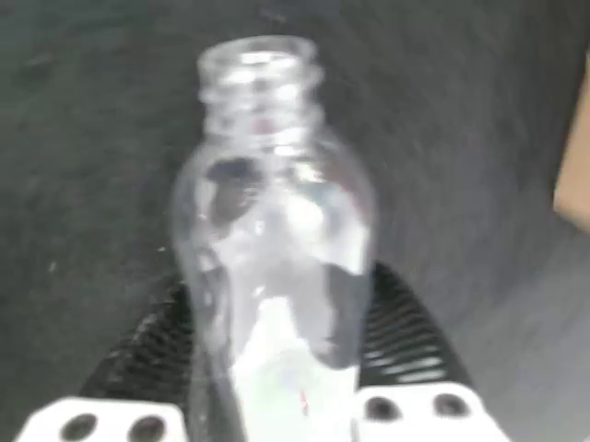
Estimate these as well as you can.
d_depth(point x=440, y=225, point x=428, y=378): 6.7 cm
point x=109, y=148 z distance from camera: 9.2 cm
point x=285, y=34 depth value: 9.1 cm
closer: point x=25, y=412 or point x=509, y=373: point x=25, y=412
